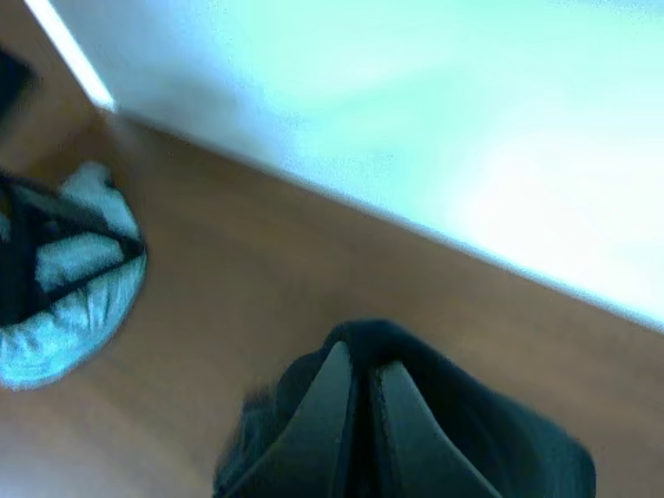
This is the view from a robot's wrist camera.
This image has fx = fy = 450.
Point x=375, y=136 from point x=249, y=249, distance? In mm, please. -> I'd say 262 mm.
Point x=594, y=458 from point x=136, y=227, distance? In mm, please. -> I'd say 716 mm.
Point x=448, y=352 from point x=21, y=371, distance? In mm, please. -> I'd say 554 mm.
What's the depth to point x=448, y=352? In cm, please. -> I'd estimate 55.1 cm.
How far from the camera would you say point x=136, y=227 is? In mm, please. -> It's about 756 mm away.
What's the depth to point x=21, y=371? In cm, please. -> 61.0 cm.
